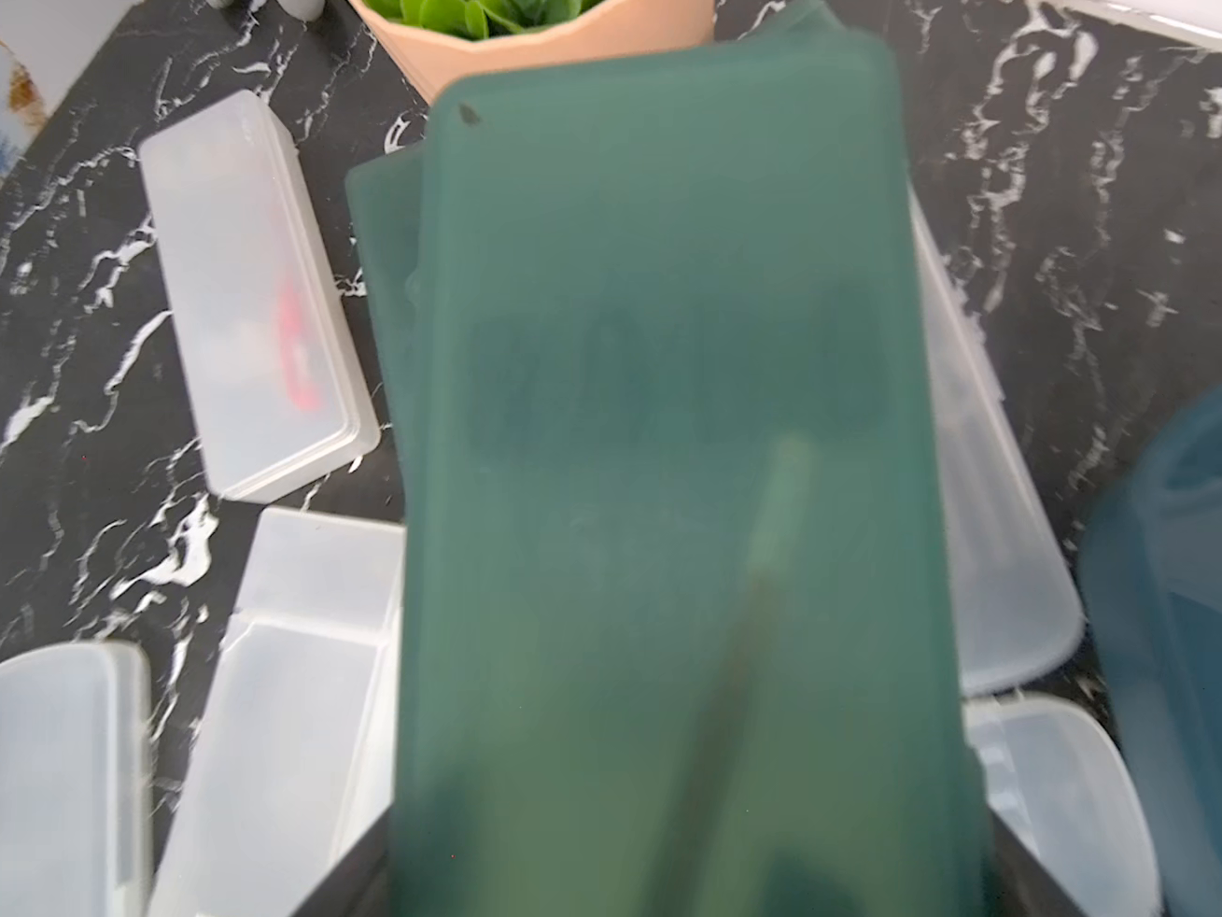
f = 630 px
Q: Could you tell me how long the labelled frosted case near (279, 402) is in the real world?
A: approx. 191 mm
